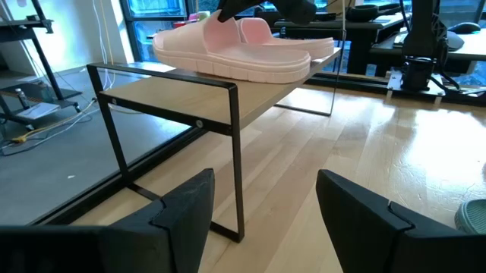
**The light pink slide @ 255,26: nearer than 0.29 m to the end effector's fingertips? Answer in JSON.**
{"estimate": false}

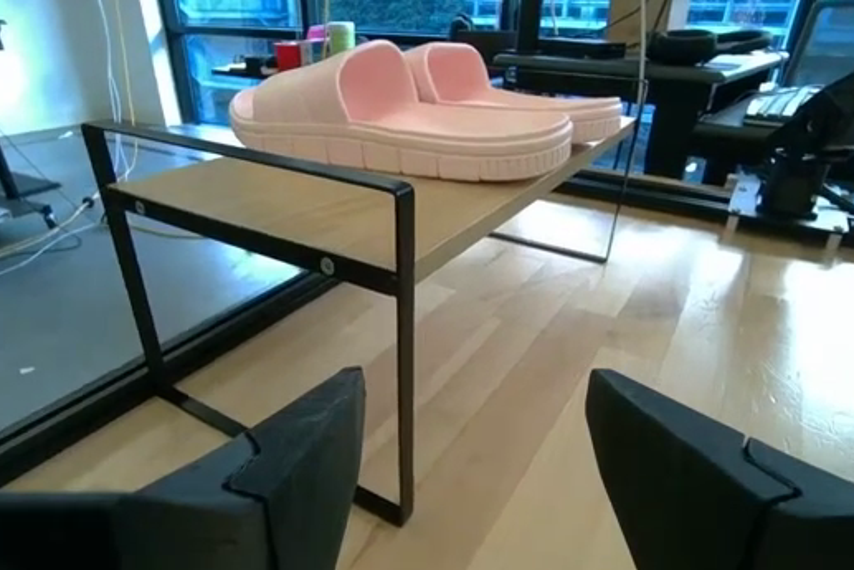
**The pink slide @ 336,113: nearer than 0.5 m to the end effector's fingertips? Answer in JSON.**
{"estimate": true}

